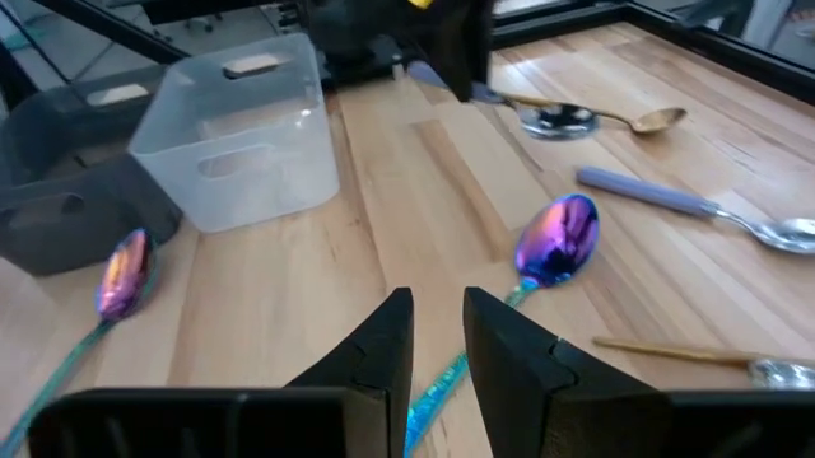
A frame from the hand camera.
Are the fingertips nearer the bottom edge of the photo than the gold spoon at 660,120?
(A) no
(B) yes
B
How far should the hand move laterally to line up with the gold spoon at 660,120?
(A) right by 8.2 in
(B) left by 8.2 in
A
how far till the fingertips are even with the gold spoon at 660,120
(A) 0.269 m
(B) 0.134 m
A
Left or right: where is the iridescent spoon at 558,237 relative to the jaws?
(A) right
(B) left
A
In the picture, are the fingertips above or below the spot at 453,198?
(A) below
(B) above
A
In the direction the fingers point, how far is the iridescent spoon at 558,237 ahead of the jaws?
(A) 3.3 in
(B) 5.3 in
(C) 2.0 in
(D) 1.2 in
B
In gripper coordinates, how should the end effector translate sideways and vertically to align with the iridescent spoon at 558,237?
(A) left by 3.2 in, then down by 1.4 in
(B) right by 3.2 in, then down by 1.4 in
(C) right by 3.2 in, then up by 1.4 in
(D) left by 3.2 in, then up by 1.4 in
B
